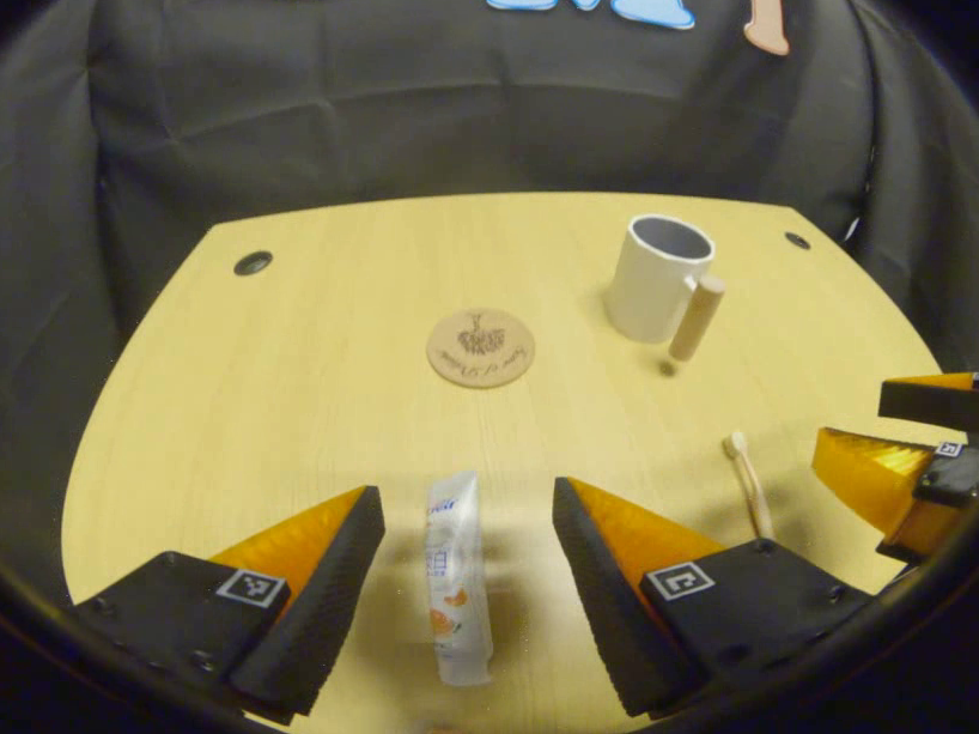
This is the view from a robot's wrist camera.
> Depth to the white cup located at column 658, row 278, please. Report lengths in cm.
about 28.8 cm
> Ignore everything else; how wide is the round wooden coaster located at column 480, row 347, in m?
about 0.094 m
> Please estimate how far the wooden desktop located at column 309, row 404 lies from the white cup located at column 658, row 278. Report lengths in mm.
about 316 mm
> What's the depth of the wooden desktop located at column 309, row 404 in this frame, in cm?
about 29.6 cm
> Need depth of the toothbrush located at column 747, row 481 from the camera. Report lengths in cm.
about 21.7 cm
